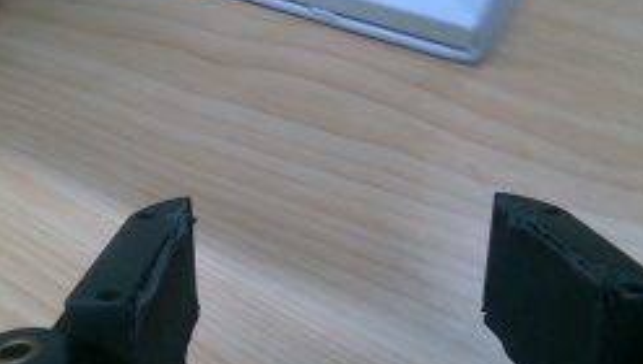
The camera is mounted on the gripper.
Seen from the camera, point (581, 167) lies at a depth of 18.4 centimetres.
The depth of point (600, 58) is 21.0 centimetres.
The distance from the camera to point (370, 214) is 17.4 centimetres.
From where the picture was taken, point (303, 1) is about 21.4 centimetres away.
